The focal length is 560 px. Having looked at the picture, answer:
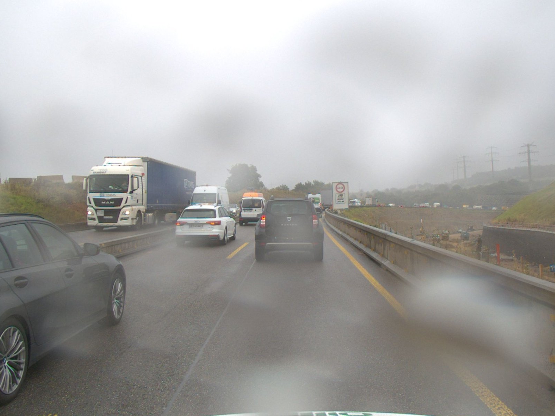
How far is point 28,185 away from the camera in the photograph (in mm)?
53306

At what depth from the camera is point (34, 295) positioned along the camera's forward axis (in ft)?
15.7

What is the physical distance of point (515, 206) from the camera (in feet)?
19.8

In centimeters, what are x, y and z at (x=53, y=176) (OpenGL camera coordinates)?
(-2330, 313, -5918)

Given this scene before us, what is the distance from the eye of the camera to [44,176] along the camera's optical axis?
5823 centimetres

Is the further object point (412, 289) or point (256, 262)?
point (256, 262)

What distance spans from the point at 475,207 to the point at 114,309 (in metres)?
4.88

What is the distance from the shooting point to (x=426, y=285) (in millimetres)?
9035

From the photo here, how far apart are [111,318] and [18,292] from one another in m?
2.36

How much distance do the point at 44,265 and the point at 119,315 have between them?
2.14m

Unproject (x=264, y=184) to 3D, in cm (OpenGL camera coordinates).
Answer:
(-33, 56, -1400)

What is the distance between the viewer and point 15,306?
4.51 meters

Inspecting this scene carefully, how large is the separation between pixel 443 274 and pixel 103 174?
2671 cm

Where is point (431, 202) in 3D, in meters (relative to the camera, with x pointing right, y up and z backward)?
(2.47, 0.08, -8.90)

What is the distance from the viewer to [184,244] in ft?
63.7

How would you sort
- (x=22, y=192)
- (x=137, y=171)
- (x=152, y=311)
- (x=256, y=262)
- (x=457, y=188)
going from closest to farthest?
(x=457, y=188) → (x=152, y=311) → (x=256, y=262) → (x=137, y=171) → (x=22, y=192)

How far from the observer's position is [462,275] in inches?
286

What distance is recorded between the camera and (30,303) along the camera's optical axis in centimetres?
452

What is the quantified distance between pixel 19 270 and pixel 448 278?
5505 millimetres

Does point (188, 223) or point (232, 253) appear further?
point (188, 223)

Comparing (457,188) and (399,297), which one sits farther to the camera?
(399,297)

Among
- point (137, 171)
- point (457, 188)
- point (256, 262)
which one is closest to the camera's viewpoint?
point (457, 188)

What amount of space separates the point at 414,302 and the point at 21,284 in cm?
609
